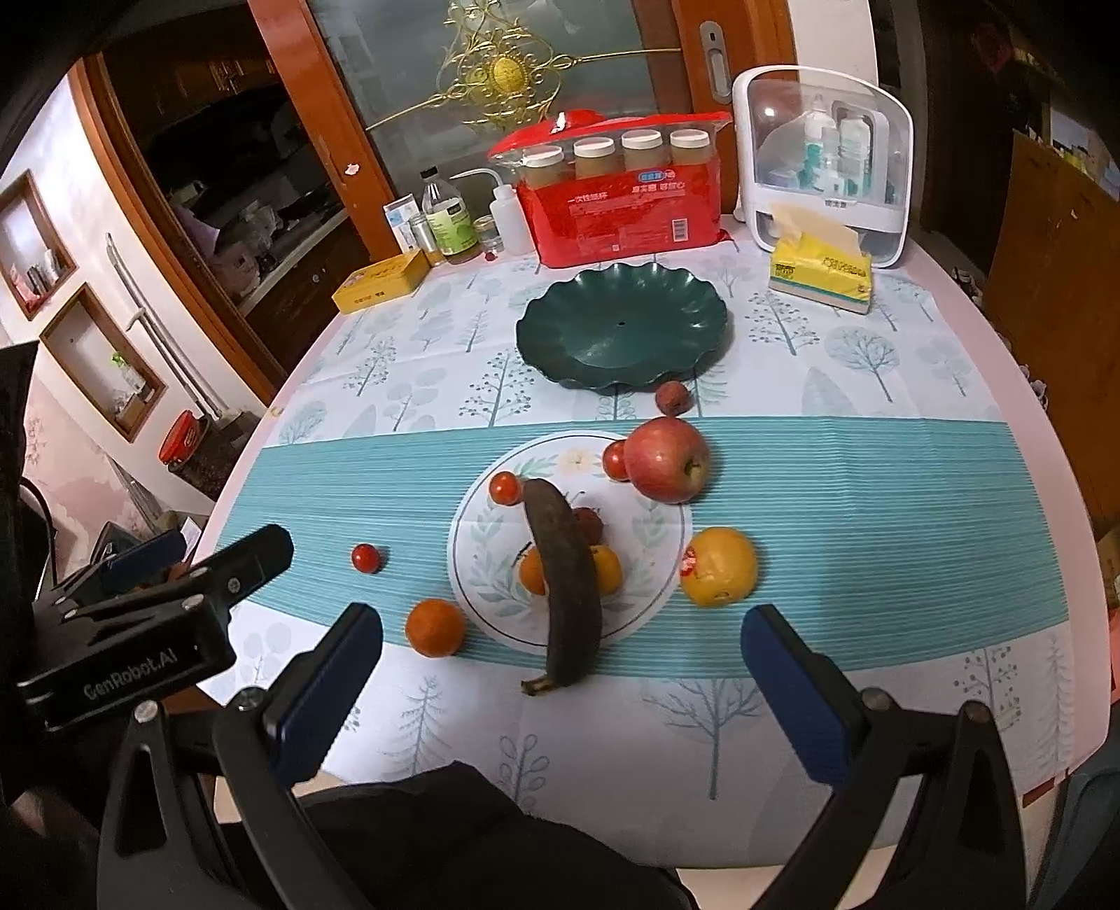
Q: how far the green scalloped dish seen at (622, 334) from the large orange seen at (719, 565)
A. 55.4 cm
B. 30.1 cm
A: B
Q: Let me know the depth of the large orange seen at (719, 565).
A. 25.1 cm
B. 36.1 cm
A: A
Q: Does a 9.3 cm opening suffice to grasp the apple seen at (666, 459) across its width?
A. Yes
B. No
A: A
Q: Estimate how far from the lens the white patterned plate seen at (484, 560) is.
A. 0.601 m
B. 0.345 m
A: B
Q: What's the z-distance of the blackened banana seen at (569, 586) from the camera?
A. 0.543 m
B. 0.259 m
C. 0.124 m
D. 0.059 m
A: B
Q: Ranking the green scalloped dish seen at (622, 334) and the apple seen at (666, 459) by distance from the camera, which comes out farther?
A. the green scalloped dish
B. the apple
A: A
